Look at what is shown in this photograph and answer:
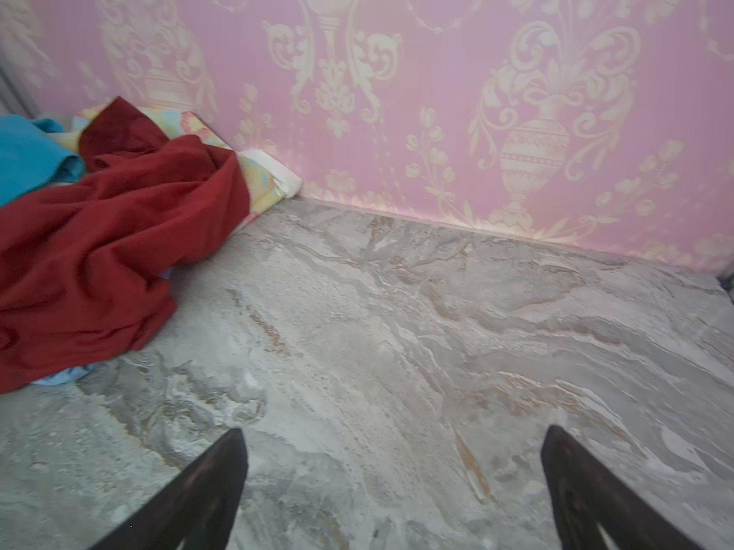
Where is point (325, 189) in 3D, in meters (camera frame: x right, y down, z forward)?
(-0.067, -0.137, 0.530)

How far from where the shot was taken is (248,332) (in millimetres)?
345

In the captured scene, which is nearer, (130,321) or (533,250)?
(130,321)

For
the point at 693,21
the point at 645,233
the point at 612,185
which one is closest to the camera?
the point at 693,21

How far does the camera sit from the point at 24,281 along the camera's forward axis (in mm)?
274

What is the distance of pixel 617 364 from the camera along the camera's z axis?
0.306 m

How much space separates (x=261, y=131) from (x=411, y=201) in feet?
0.849

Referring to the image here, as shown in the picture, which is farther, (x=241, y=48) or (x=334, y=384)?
(x=241, y=48)

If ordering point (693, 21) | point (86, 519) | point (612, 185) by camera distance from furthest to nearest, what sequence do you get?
point (612, 185), point (693, 21), point (86, 519)

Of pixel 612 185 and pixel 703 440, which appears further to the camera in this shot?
pixel 612 185

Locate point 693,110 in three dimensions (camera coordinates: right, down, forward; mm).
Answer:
(362, -170, 309)

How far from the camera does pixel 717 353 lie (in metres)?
0.309

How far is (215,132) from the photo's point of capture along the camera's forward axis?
526 millimetres

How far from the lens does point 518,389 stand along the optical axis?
29.2 centimetres

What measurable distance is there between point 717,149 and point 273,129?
580 mm

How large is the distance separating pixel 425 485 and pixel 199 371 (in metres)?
0.230

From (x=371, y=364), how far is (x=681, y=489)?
0.271m

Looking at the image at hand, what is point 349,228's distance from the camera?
467 mm

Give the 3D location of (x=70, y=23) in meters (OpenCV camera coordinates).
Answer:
(-0.432, -0.347, 0.483)

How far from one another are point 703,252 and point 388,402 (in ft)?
1.626

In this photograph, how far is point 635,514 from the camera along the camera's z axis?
2.25 inches

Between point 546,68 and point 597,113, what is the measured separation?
0.081 m

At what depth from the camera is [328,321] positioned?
0.353 m
